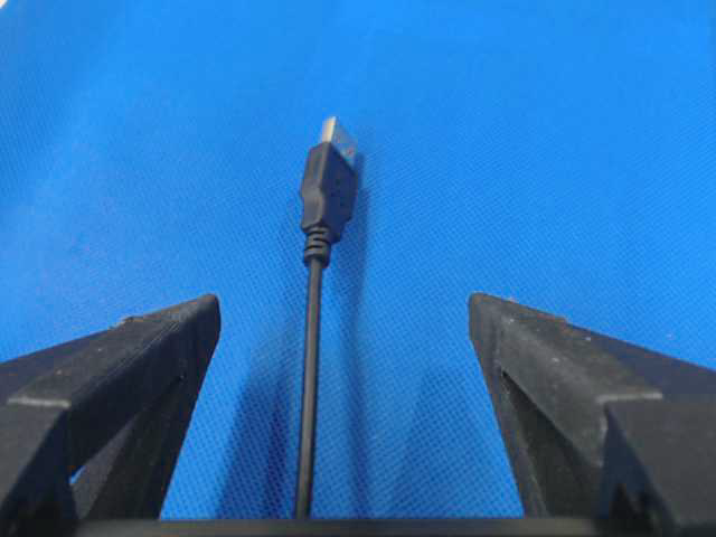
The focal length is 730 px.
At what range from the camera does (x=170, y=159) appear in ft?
0.680

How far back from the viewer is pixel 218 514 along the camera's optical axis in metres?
0.155

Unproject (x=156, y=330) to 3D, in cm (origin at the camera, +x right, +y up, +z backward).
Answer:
(-3.2, -0.8, -11.8)

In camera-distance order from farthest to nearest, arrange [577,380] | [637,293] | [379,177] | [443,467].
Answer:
[379,177], [637,293], [443,467], [577,380]

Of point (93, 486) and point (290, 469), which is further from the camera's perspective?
point (290, 469)

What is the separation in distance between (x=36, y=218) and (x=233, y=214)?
0.176 ft

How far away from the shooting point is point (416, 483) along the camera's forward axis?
157 mm

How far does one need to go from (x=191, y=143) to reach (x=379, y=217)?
2.38 inches

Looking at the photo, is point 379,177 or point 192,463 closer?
point 192,463

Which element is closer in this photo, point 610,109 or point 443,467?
point 443,467

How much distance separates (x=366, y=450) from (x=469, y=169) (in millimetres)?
84

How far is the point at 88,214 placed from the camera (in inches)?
7.79

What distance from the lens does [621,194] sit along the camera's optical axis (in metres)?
0.195

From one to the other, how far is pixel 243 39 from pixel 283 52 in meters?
0.015

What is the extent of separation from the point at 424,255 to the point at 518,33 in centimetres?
8.9

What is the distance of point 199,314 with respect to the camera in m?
0.139

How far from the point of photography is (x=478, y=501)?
0.154m

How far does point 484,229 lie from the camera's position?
191 mm

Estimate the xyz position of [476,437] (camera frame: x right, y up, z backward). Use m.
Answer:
(0.027, -0.035, -0.162)

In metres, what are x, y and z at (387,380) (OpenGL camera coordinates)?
(0.008, -0.024, -0.170)

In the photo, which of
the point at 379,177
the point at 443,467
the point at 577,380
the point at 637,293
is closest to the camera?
the point at 577,380

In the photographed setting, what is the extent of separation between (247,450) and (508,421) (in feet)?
0.197

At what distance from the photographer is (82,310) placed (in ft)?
0.596
